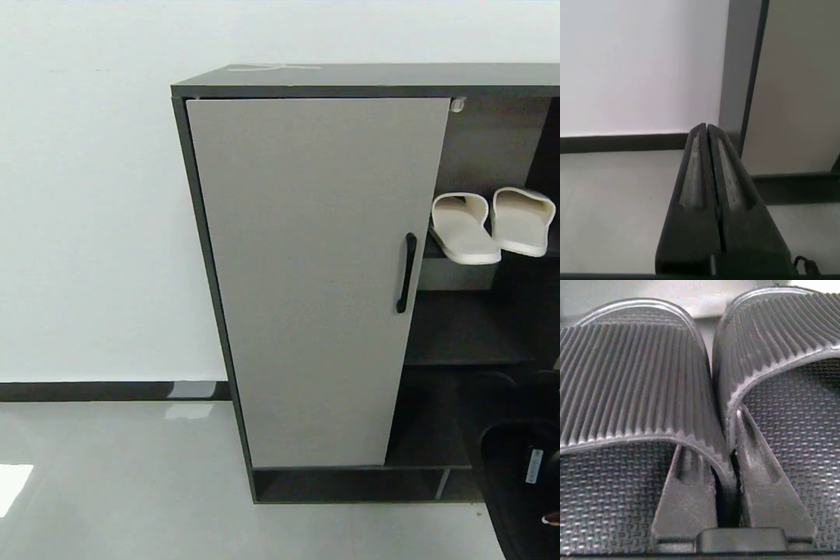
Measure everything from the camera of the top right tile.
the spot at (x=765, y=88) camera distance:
443 mm
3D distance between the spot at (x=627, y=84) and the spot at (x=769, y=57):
414 mm
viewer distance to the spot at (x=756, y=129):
500 mm
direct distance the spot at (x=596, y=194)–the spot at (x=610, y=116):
227 mm
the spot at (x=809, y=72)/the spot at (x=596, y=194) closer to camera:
The spot at (x=809, y=72)
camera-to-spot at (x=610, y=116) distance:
748 mm
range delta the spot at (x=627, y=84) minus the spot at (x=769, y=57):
279 mm
